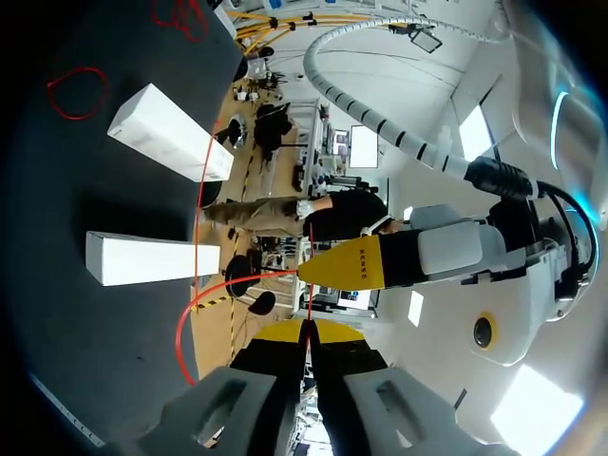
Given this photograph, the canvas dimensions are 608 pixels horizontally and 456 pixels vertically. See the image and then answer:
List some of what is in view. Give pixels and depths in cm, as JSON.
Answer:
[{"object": "white box", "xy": [143, 259], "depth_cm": 21.5}]

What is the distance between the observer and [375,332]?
13.687 ft

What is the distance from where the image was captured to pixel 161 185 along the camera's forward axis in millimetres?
333

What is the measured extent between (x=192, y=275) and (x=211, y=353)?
186.1 centimetres

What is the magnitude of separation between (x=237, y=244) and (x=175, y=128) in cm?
199.0

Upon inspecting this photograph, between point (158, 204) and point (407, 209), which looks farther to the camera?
point (407, 209)

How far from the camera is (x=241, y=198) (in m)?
2.107

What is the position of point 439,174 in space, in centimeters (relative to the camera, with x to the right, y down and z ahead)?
(218.2, -97.9, 274.3)

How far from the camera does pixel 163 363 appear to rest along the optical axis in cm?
31.5

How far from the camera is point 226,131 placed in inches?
29.63

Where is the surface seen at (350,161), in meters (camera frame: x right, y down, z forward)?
(0.506, -0.887, 2.336)

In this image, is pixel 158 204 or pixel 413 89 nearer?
pixel 158 204

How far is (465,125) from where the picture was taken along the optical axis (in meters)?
1.689

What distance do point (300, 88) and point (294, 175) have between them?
1694 mm

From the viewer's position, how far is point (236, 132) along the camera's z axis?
174.1 cm

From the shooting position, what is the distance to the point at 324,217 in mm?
1317

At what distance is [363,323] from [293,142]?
4.164 meters
